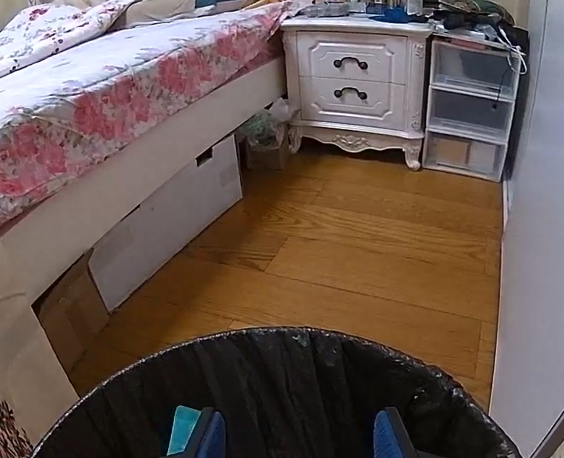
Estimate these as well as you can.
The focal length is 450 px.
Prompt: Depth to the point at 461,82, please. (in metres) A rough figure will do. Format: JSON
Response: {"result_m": 1.5}

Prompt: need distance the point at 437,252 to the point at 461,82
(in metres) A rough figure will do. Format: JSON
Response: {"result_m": 0.7}

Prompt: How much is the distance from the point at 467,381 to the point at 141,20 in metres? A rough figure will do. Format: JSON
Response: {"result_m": 1.8}

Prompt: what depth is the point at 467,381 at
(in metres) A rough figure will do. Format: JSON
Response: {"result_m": 0.8}

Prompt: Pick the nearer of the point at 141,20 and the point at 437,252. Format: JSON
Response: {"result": "point at 437,252"}

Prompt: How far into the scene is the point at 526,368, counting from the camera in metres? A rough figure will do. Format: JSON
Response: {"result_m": 0.6}

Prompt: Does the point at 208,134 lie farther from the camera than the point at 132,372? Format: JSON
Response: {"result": true}

